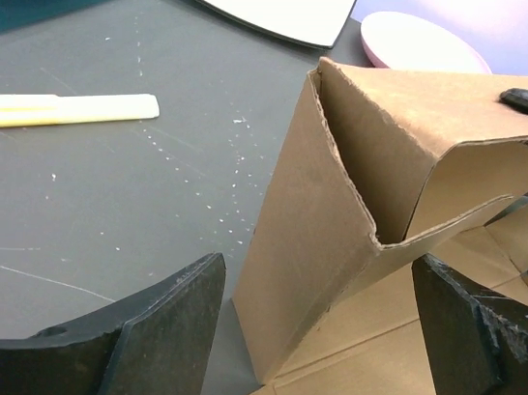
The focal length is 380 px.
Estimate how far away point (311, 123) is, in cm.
11.9
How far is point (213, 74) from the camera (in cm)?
39.4
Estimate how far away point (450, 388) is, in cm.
10.7
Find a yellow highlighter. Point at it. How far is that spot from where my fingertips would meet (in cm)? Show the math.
Where the fingertips would meet: pixel (316, 261), depth ≈ 14.9 cm
Yellow highlighter: pixel (20, 110), depth ≈ 28.0 cm
Ahead = object depth − fingertip depth = 28.0 − 14.9 = 13.1 cm
Right of the fingertips ≈ -22.1 cm
Down from the fingertips ≈ -9.6 cm
Total distance = √(ahead² + right² + down²) = √(13.1² + (-22.1)² + (-9.6)²) = 27.4 cm
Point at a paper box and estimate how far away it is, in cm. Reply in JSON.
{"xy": [400, 161], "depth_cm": 9.9}
